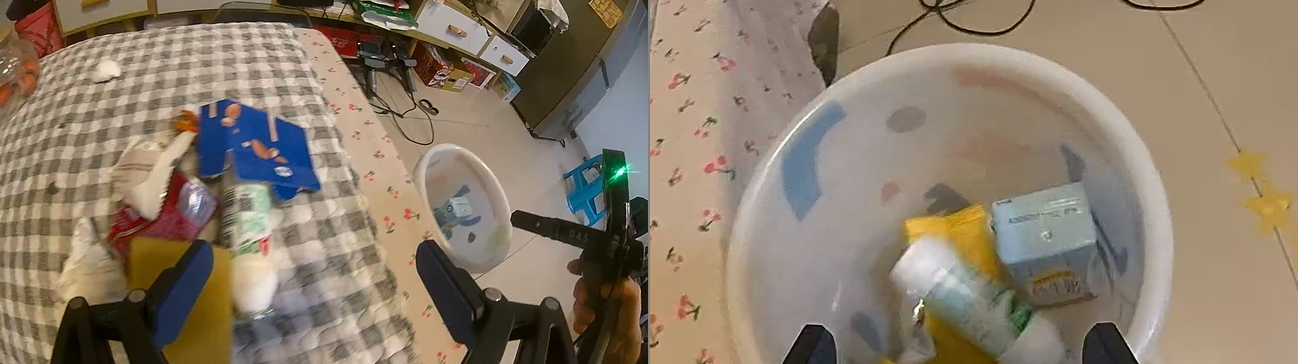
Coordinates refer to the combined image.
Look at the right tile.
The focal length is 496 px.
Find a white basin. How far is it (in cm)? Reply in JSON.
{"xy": [1150, 205], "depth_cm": 16.9}
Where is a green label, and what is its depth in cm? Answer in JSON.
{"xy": [975, 314], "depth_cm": 26.2}
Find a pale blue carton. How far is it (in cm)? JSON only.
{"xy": [1042, 242], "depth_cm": 23.6}
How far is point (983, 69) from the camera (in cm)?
21.6
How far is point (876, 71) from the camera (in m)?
0.223
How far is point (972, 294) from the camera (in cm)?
26.2
